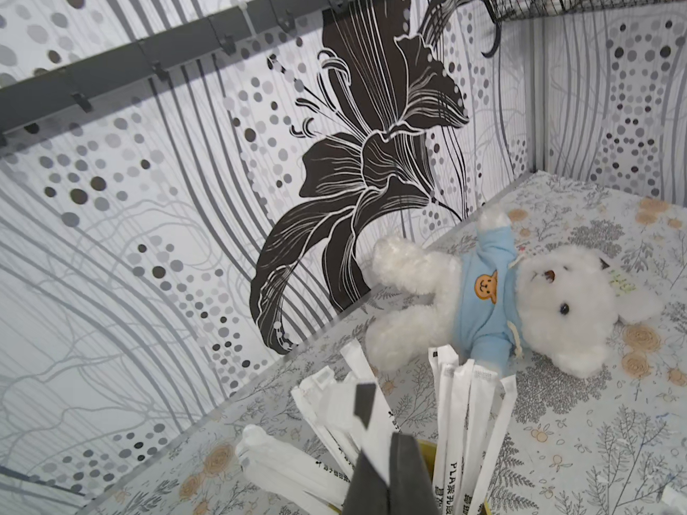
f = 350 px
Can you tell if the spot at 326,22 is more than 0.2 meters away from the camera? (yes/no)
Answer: Yes
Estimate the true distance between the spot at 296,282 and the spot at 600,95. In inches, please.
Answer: 24.7
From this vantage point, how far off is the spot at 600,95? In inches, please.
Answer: 23.5
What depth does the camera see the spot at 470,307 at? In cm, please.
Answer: 43.4
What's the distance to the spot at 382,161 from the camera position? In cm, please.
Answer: 59.4
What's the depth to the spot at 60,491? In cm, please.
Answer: 52.5
